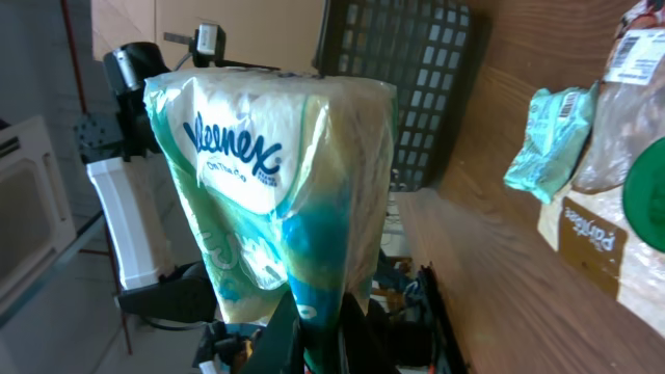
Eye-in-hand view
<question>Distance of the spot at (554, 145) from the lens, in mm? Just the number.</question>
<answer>341</answer>
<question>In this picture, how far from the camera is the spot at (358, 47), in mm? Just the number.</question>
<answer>534</answer>
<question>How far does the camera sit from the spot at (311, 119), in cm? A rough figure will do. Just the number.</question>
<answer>7</answer>
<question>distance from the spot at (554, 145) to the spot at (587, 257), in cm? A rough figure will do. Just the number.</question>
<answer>12</answer>
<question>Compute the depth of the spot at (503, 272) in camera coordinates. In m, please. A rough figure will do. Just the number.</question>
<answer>0.43</answer>
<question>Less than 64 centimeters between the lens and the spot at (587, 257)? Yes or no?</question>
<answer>yes</answer>
